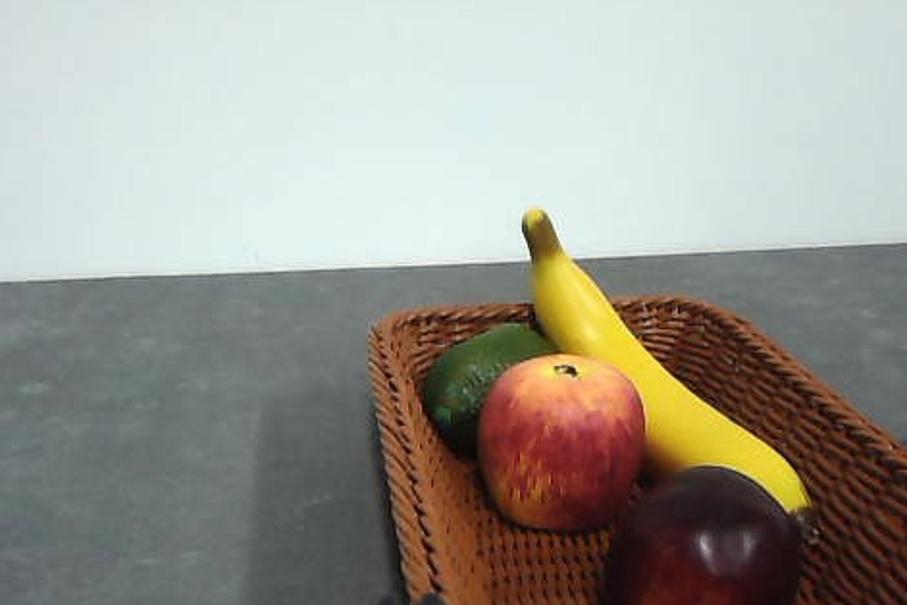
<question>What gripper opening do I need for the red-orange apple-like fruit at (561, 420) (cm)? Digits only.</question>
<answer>6.6</answer>
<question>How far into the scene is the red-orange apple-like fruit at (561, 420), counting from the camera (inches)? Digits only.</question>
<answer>13.4</answer>
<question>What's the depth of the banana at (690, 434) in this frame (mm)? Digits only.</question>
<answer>370</answer>
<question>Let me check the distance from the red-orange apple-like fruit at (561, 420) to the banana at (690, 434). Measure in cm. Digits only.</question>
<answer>6.6</answer>
